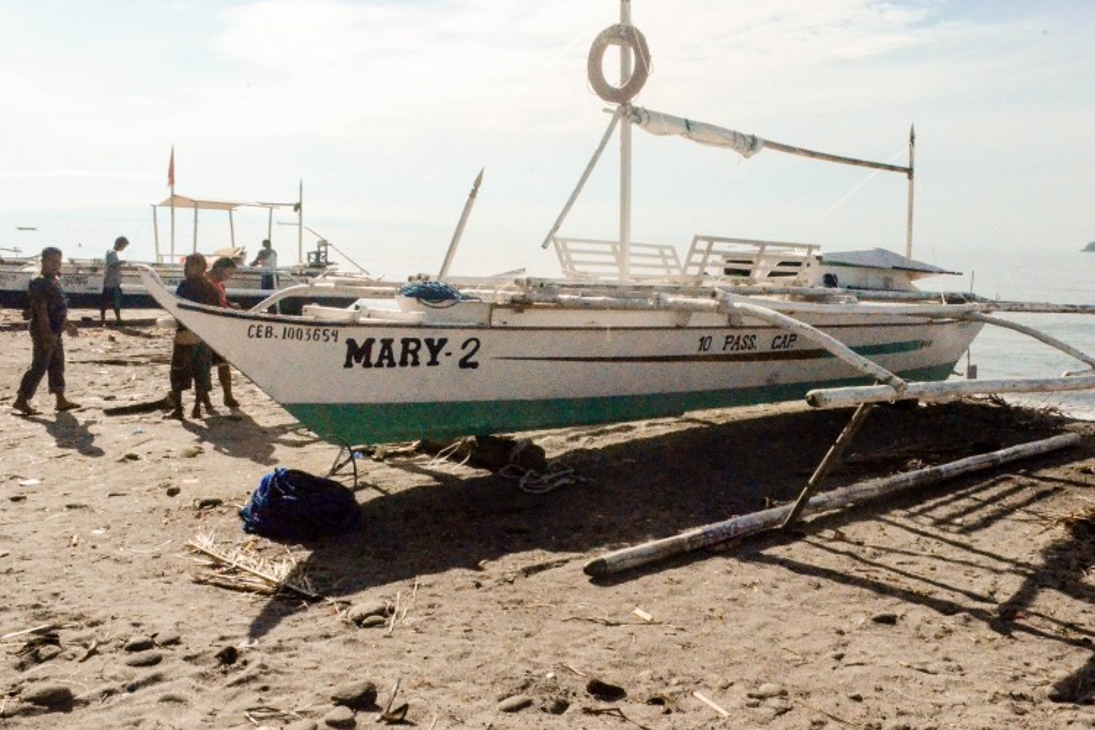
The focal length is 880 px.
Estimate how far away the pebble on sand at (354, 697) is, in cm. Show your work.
Opposite edges: (330, 695), (377, 695)
Actual span: about 23.7 cm
Span in pixels = 377 - 330 = 47 px
Distance from the camera = focal length * actual span / span in pixels = 880 * 23.7 / 47 = 443.7 cm
